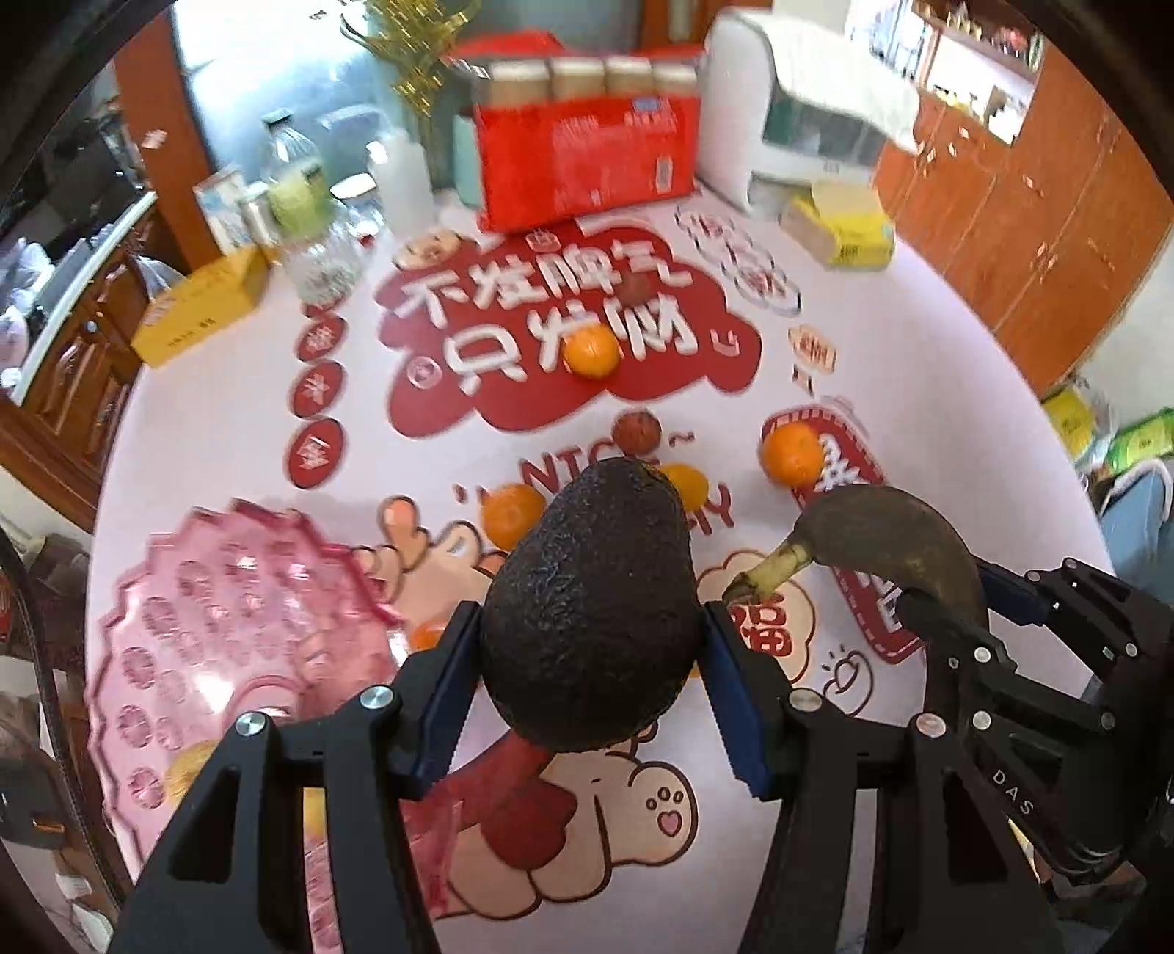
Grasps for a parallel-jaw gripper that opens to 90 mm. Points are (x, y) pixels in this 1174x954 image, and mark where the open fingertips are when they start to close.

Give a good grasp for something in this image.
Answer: [[550, 360], [631, 366]]

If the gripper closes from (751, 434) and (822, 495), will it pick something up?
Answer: Yes

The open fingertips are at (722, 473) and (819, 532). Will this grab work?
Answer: No

